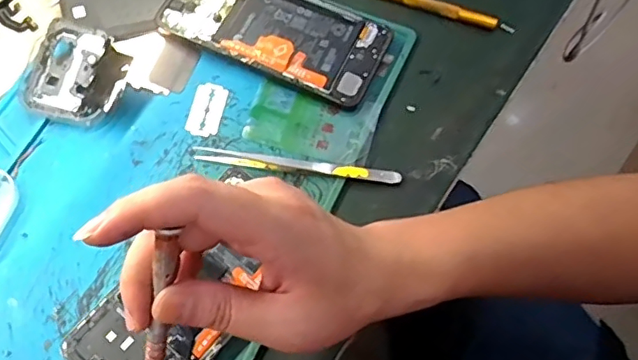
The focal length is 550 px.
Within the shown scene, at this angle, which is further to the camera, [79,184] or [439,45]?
[439,45]

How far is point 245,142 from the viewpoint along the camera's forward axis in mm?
381

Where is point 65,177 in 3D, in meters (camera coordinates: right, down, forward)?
(-0.175, -0.003, 0.356)

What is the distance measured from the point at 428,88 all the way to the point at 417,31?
48 mm

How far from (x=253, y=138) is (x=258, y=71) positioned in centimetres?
5.1

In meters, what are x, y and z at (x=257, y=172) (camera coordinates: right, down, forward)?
(-0.042, -0.005, 0.368)

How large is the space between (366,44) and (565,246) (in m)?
0.19

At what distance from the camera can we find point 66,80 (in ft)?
1.22

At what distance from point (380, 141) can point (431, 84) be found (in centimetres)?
6.2

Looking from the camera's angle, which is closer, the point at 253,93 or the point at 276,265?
the point at 276,265

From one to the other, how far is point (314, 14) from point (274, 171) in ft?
0.41

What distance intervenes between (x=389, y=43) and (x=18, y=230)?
29.1 centimetres

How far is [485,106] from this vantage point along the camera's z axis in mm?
409

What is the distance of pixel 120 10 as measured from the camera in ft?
1.34

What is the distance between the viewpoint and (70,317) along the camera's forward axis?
31.6cm

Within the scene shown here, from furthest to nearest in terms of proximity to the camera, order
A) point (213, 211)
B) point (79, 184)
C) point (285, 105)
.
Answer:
point (285, 105), point (79, 184), point (213, 211)

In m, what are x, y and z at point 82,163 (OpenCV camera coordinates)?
(-0.165, -0.012, 0.362)

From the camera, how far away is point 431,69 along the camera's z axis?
0.42m

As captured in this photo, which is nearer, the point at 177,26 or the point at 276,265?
the point at 276,265

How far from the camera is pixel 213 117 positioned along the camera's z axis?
0.39m

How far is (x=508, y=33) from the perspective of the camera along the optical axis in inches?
17.42

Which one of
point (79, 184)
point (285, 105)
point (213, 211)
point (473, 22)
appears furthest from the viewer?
point (473, 22)

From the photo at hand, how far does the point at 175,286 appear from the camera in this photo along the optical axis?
0.22 m
